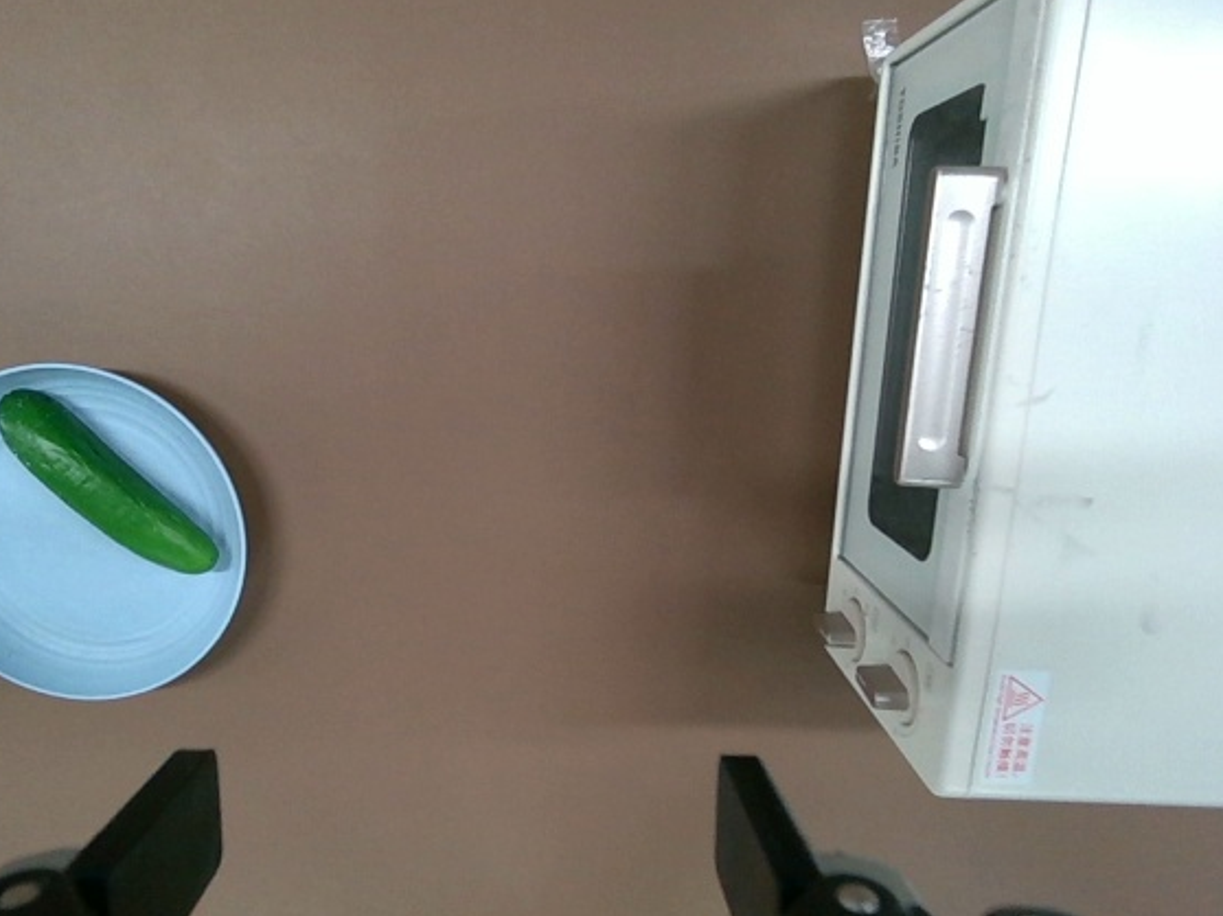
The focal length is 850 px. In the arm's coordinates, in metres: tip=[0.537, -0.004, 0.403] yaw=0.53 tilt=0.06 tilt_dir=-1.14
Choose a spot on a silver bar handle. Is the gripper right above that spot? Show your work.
Silver bar handle: pixel (947, 327)
Where the gripper would land: (529, 431)
Offset right in the picture ≈ 0.182 m
Offset up in the picture ≈ 0.069 m
Picture right, in the arm's axes = (cos(yaw), sin(yaw)) = (cos(0.53), sin(0.53)) = (0.863, 0.506)
Picture up, in the arm's axes = (-sin(yaw), cos(yaw)) = (-0.506, 0.863)
Move = offset right · picture right + offset up · picture up = 0.182 · (0.863, 0.506) + 0.069 · (-0.506, 0.863) = (0.122, 0.152) m
Goal = tip + move = (0.537, -0.004) + (0.122, 0.152) = (0.659, 0.148) m
Distance to move = √(0.122² + 0.152²) = 0.195 m
Lined up (within 0.02 m)? 0.195 ≥ 0.02, so no
